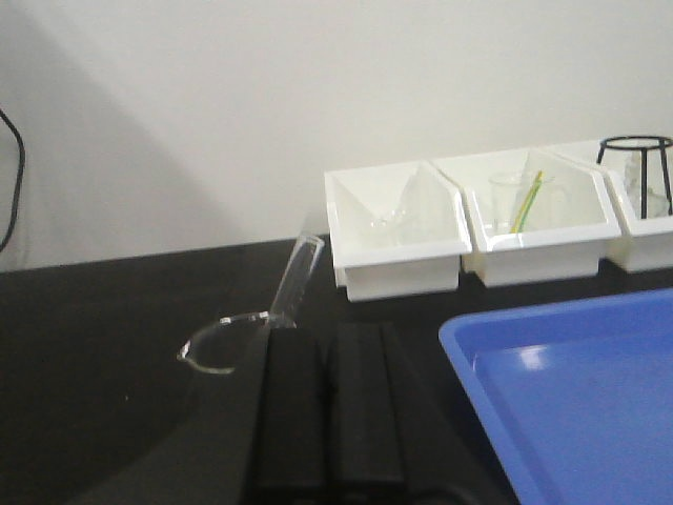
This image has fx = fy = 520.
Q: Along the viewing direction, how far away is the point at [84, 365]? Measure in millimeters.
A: Approximately 547 millimeters
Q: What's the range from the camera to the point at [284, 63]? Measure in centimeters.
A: Approximately 77.6 centimeters
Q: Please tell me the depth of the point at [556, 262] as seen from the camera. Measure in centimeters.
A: Approximately 58.1 centimeters
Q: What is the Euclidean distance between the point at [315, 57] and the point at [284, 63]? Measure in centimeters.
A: Approximately 4.8 centimeters
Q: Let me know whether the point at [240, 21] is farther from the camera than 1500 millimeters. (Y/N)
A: N
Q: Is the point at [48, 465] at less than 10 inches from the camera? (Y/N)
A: N
